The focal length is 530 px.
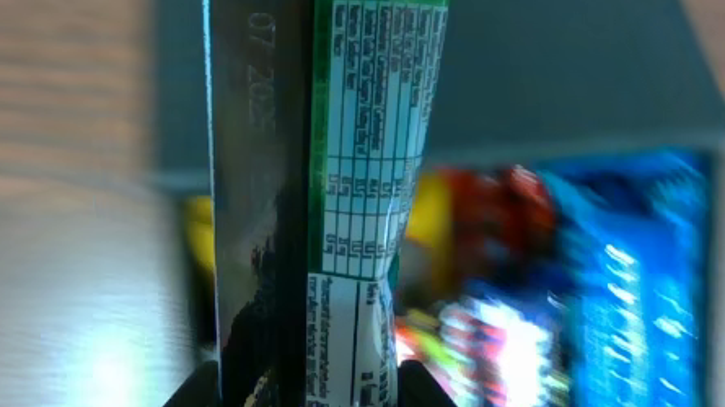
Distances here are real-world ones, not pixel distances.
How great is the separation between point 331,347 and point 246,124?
0.03 m

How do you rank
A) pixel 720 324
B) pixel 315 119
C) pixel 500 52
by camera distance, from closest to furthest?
pixel 315 119 < pixel 500 52 < pixel 720 324

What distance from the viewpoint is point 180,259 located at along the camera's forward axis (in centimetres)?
23.8

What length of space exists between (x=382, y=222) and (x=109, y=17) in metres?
0.21

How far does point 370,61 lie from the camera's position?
61mm

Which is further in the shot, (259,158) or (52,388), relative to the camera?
(52,388)

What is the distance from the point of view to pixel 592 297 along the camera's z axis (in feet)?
0.66

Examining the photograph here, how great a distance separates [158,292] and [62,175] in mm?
68

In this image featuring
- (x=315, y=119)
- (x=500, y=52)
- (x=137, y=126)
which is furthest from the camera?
(x=137, y=126)

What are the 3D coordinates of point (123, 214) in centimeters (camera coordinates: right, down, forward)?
(-10.9, 0.5, 23.0)

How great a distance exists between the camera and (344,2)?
6.0cm

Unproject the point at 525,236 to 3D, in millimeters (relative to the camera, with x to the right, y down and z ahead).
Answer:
(64, 13, 218)

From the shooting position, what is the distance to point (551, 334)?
0.676 feet

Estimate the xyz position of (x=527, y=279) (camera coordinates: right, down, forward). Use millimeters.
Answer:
(62, 29, 209)

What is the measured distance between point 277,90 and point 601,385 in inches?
7.45

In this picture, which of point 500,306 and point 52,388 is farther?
point 52,388

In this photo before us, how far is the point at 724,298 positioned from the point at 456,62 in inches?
8.70

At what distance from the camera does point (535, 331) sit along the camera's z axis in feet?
0.68

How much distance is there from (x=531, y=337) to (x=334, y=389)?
150mm

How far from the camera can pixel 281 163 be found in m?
0.07

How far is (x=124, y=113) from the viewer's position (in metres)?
0.23

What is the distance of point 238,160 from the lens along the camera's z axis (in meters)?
0.07

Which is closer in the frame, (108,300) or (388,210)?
(388,210)
